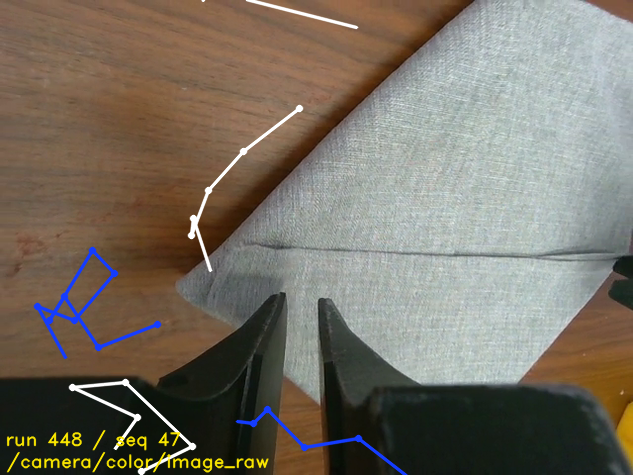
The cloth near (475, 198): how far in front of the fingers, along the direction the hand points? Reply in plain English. Around 8.6 centimetres to go.
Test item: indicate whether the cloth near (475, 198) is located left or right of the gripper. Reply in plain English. That's right.
